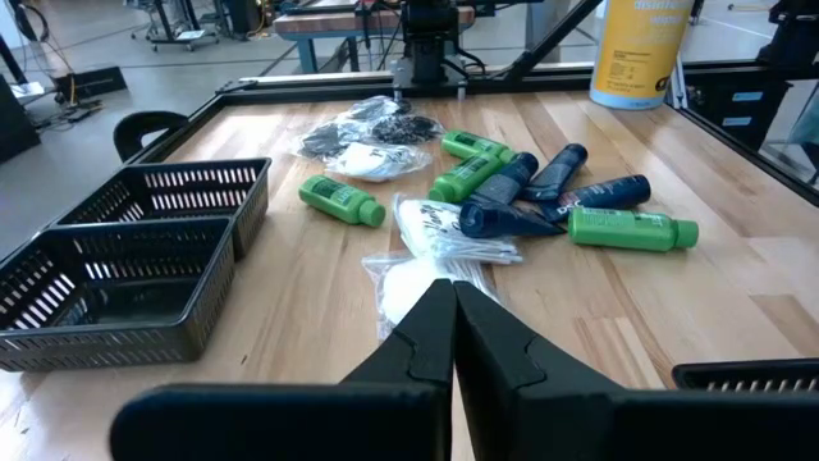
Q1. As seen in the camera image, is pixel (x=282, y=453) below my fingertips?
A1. Yes.

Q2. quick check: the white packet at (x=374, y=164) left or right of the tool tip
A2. Left.

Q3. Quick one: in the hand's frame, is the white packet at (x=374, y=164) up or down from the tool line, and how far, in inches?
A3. Down: 1.3 inches.

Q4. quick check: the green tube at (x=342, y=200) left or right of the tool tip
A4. Left.

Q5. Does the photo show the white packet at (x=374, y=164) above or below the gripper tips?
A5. Above.

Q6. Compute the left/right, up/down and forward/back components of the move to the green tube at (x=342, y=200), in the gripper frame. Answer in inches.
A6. Left: 3.2 inches, down: 2.1 inches, forward: 11.8 inches.

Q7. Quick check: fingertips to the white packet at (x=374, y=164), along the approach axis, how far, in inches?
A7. Approx. 15.1 inches.

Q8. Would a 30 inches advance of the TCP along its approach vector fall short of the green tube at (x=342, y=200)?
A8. No.

